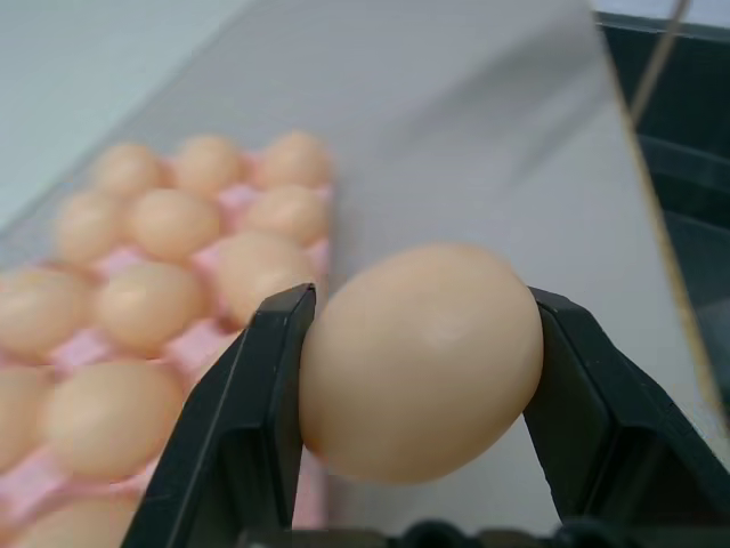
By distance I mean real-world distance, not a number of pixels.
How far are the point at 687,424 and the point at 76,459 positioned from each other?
0.517 ft

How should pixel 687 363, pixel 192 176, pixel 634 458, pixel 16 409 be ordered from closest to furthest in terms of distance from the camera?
pixel 634 458 < pixel 16 409 < pixel 687 363 < pixel 192 176

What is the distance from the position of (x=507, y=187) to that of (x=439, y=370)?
215 mm

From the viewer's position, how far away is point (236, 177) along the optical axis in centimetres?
24.0

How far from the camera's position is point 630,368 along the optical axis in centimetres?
6.9

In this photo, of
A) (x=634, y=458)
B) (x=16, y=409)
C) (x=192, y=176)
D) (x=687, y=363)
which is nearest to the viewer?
(x=634, y=458)

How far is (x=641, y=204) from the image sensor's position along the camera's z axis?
0.249 metres

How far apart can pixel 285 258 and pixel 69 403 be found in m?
0.085

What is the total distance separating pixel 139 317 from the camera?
0.165 metres

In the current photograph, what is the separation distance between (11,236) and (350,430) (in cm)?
28.1

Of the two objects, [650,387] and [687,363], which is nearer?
[650,387]

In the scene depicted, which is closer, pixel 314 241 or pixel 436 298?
pixel 436 298

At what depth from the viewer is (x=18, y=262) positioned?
247mm

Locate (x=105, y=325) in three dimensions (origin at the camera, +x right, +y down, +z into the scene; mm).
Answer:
(-96, 18, 165)

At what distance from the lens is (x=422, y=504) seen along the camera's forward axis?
0.119 m

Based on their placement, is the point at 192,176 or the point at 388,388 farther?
the point at 192,176

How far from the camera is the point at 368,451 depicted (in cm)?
7.7

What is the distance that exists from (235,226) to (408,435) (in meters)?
0.164

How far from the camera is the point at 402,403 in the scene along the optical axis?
74 millimetres

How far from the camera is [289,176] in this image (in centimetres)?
23.1

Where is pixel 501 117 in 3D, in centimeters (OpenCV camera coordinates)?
(9.6, -11.2, 31.6)

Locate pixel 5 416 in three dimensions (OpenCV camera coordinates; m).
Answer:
(-0.116, 0.045, 0.143)
